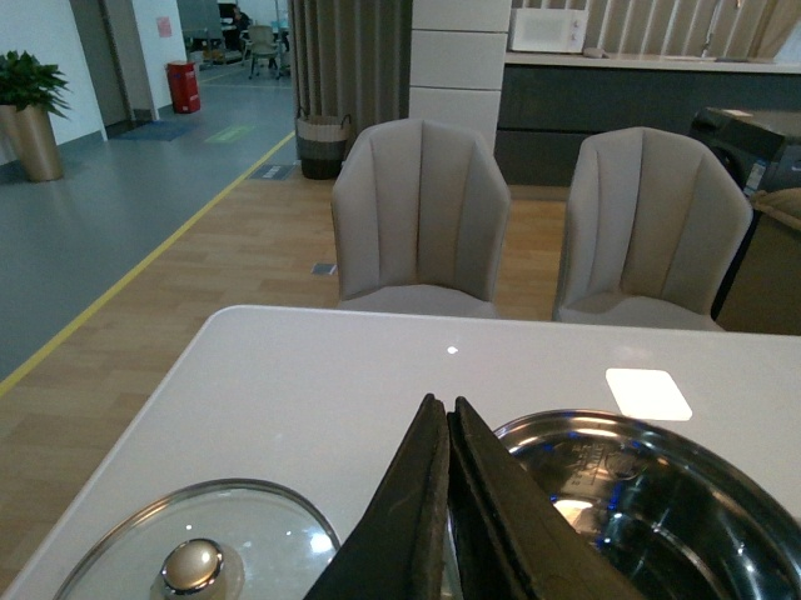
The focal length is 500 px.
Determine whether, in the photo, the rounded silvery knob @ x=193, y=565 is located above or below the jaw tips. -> In the photo, the rounded silvery knob @ x=193, y=565 is below the jaw tips.
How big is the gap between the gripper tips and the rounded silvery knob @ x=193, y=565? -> The distance from the fingertips to the rounded silvery knob @ x=193, y=565 is 0.363 meters.
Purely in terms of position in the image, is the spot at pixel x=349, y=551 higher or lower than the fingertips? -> The spot at pixel x=349, y=551 is lower in the image.
